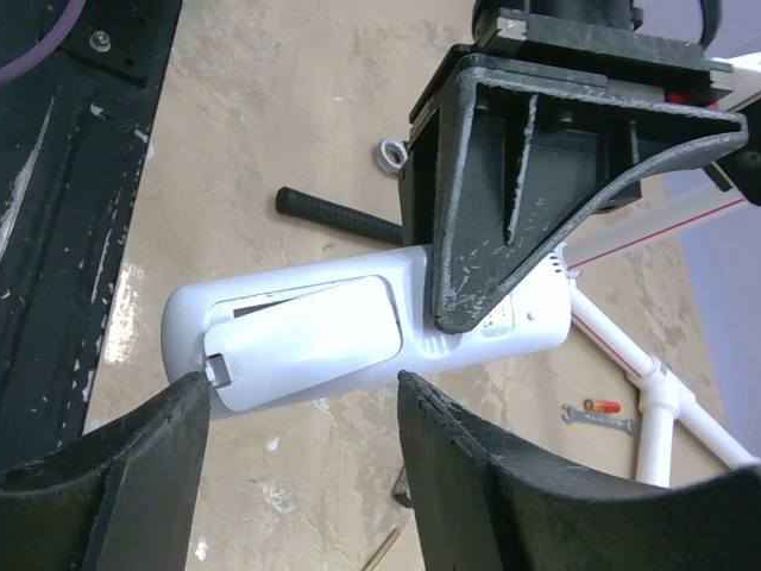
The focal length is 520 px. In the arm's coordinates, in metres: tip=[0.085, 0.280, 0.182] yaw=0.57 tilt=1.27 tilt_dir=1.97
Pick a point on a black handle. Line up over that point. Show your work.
Black handle: at (299, 205)
Where the gripper would land: (289, 390)
Gap right in the image ≈ 0.075 m
Gap up in the image ≈ 0.169 m
Image right, in the arm's axes = (cos(yaw), sin(yaw)) = (cos(0.57), sin(0.57)) = (0.842, 0.540)
Image up, in the arm's axes = (-sin(yaw), cos(yaw)) = (-0.540, 0.842)
Move = gap right * image right + gap up * image up = 0.075 * (0.842, 0.540) + 0.169 * (-0.540, 0.842) = (-0.028, 0.183) m
Target = tip + move = (0.085, 0.280) + (-0.028, 0.183) = (0.057, 0.463) m
Length of the move = sqrt((-0.028)^2 + 0.183^2) = 0.185 m
Lined up before moving (within 0.02 m)? 0.185 >= 0.02, so no
